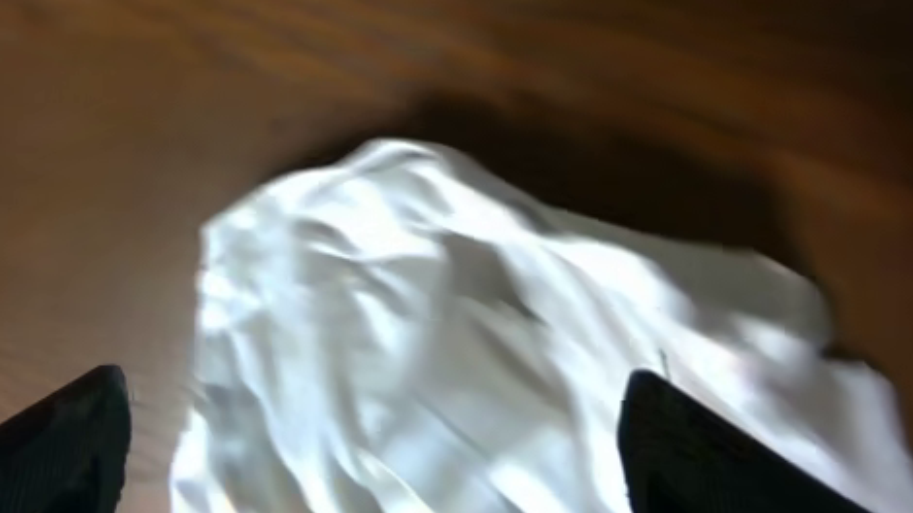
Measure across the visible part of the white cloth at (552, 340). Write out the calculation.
Real size ≈ 24.9 cm
Endpoints: (197, 340), (830, 340)
Size in the image = 830 - 197 = 633 px
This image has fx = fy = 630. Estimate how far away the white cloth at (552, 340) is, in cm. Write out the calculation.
Depth = focal length * real size / size in the image = 630 * 24.9 / 633 = 24.8 cm
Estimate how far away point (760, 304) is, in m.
0.23
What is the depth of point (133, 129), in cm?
27.6
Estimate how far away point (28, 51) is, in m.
0.28
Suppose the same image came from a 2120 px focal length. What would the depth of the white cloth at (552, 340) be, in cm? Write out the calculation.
Depth = focal length * real size / size in the image = 2120 * 24.9 / 633 = 83.4 cm
